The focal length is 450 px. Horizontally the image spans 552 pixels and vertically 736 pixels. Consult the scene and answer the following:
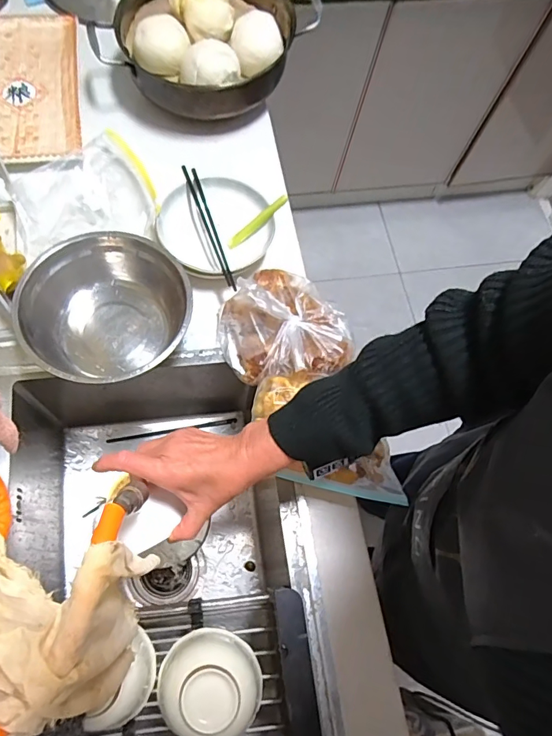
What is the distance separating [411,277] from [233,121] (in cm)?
108.2

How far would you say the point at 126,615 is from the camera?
0.400 metres

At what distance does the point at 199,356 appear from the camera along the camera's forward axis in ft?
2.138

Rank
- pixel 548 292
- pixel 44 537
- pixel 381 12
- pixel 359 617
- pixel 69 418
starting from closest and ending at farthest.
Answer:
1. pixel 548 292
2. pixel 359 617
3. pixel 44 537
4. pixel 69 418
5. pixel 381 12

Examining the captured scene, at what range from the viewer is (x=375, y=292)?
5.576 ft

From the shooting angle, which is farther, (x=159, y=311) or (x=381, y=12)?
(x=381, y=12)

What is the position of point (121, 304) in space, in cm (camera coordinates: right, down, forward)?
(-23.7, -9.2, 67.5)

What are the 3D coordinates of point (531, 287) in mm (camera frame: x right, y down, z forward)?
(162, -49, 318)

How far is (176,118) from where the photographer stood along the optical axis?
2.692ft

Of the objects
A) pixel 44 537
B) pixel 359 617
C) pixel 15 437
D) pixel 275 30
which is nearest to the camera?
pixel 15 437

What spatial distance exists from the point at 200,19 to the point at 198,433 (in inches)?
29.19

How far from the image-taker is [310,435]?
388mm

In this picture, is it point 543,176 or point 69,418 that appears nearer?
point 69,418

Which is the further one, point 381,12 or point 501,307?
point 381,12

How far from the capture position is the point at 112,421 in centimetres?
78.7

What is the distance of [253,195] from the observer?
2.417ft

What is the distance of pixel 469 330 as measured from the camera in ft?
1.170

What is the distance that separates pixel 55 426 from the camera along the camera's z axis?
2.394 feet

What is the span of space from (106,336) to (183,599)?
1.410ft

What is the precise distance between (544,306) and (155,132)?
76.7 centimetres

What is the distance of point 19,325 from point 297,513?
43.3 cm

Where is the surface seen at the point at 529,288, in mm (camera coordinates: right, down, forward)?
(161, -48, 319)

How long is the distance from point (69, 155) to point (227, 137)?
275mm
